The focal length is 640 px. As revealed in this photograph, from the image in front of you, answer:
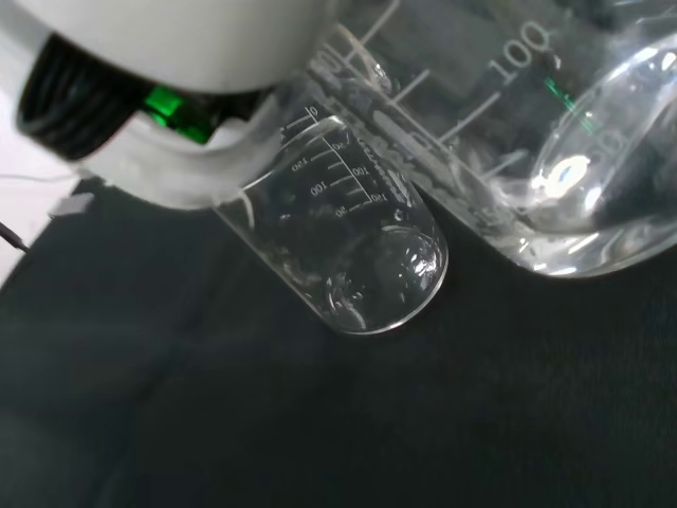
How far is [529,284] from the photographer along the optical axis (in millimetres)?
239

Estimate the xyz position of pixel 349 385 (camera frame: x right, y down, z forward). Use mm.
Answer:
(3, 51, 252)

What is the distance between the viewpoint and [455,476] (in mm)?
208

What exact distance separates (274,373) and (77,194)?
0.303 m

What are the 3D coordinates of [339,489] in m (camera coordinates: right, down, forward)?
(-0.001, 0.082, 0.226)

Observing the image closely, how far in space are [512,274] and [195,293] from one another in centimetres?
17.2

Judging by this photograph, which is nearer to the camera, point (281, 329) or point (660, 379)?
point (660, 379)

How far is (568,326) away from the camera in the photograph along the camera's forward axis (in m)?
0.220

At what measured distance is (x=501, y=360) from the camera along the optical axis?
0.225 meters

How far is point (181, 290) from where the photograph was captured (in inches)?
13.80

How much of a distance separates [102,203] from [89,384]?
17.2 cm

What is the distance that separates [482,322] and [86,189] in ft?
1.204

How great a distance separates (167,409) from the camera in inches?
11.67

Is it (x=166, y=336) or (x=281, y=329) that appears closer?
(x=281, y=329)

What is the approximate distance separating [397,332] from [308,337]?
0.044 meters

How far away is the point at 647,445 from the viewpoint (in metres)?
0.185

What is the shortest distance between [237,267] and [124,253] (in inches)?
4.24

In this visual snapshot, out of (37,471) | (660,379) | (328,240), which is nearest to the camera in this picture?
(660,379)

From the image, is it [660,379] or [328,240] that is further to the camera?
[328,240]

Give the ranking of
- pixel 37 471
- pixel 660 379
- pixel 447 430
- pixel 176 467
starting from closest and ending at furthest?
pixel 660 379
pixel 447 430
pixel 176 467
pixel 37 471

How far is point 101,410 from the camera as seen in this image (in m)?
0.321

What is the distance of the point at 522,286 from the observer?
0.240 metres

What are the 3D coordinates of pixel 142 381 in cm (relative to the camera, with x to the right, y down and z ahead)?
(-9.8, 6.2, 31.9)
